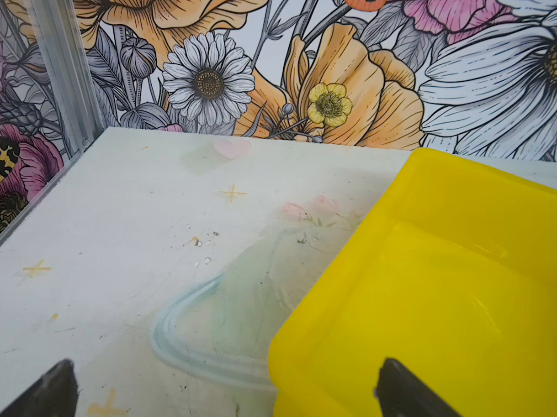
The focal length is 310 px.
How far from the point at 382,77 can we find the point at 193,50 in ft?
0.810

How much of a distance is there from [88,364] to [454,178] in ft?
1.030

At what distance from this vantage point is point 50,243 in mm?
257

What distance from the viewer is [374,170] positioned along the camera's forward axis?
1.323 feet

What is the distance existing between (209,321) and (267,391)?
6.0 centimetres

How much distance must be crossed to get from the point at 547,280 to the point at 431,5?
28.3cm

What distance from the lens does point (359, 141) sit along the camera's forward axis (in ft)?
1.545

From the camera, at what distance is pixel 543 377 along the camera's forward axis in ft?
0.773

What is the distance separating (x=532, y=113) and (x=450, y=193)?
248mm

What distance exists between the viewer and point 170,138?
41.6 centimetres

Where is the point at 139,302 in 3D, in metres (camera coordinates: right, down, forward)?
(-0.110, 0.069, 0.229)

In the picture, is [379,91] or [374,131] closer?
[379,91]

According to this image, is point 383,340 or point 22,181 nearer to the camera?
point 383,340

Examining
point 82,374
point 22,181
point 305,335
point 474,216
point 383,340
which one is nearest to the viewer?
point 305,335

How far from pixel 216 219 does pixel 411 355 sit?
19.1cm

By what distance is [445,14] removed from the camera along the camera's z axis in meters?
0.379

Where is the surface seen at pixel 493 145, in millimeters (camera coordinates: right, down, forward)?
(286, -81, 473)

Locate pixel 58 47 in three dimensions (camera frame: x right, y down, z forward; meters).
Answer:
(-0.285, -0.196, 0.355)

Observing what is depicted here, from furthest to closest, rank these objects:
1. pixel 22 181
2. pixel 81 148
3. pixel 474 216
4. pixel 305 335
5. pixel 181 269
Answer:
pixel 81 148, pixel 22 181, pixel 474 216, pixel 181 269, pixel 305 335

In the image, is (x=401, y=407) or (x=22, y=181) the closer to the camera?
(x=401, y=407)

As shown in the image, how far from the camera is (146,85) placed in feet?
1.383

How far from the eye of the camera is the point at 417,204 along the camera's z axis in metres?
0.310

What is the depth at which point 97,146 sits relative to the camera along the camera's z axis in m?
0.381
